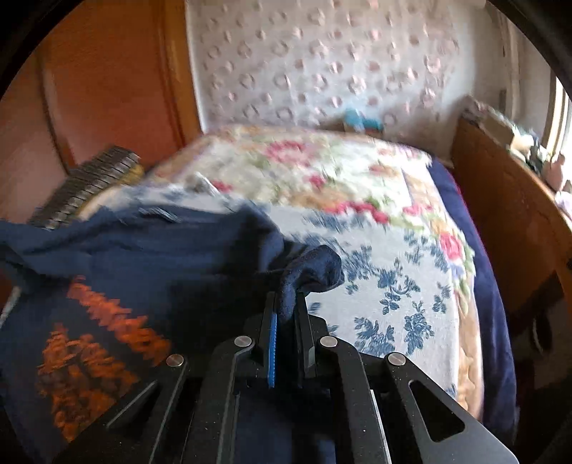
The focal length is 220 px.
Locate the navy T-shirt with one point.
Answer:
[125, 268]

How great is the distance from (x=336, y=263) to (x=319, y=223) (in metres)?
0.088

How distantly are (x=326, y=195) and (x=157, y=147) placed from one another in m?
0.900

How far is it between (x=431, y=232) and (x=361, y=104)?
4.575ft

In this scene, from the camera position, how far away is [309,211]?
9.92 inches

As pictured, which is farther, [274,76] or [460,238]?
[274,76]

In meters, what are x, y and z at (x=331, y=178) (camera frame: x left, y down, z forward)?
(-0.173, -0.242, 0.776)

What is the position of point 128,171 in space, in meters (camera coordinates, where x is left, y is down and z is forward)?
(0.278, -0.131, 0.311)

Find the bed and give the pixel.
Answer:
[393,221]

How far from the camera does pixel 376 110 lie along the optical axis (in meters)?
1.424

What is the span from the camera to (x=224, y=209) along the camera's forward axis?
0.855 ft

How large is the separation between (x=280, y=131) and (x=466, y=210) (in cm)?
104.7

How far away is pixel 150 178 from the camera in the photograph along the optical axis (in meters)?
0.782

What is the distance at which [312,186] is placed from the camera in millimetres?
732

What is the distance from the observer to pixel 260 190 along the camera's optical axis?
72.7cm

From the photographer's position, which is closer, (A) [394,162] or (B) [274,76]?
(A) [394,162]

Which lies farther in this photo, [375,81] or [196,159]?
[375,81]

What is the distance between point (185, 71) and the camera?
4.596 feet

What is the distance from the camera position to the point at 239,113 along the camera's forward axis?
1.750 metres
